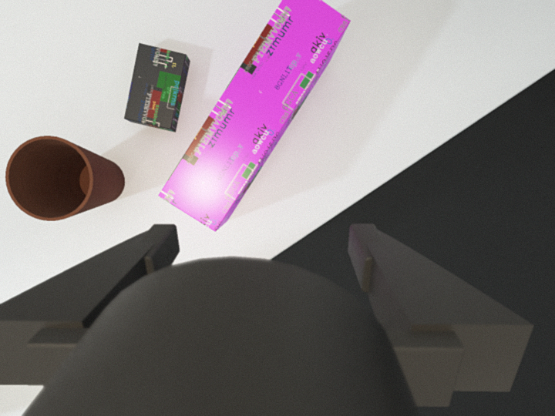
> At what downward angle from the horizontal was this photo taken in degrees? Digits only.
86
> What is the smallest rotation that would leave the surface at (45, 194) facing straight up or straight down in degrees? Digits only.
83
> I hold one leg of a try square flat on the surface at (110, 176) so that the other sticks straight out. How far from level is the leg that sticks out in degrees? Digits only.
7
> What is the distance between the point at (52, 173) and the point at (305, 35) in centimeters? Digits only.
30
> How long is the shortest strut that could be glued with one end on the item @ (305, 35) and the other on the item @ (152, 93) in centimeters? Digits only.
5
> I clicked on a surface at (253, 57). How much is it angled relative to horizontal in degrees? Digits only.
0
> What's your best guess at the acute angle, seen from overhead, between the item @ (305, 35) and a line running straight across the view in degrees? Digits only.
57
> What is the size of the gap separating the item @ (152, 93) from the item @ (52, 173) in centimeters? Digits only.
5
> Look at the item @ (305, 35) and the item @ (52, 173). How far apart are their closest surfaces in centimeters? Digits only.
6
